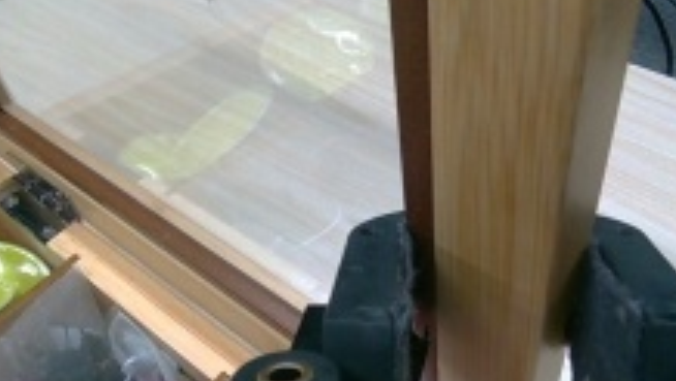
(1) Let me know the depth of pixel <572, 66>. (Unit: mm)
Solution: 67 millimetres
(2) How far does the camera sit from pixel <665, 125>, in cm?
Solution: 31.9 centimetres
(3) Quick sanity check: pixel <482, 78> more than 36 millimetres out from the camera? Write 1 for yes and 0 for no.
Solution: 1
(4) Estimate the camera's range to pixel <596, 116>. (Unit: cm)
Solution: 7.3 centimetres
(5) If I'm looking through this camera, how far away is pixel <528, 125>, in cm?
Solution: 7.3 centimetres
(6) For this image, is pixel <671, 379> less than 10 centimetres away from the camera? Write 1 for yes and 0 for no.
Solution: 1
